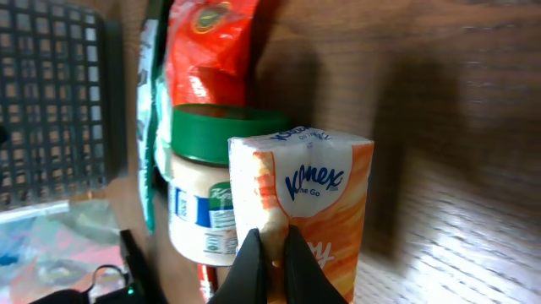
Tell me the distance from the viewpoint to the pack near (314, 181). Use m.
About 0.10 meters.
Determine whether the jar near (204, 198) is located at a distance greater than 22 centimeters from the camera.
no
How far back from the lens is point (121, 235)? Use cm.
Somewhere near 59 centimeters.
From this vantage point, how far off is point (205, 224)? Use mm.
Its depth is about 140 millimeters.
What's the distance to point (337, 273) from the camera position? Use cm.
Around 11 centimeters.
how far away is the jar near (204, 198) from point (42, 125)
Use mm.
That's roughly 481 millimeters.
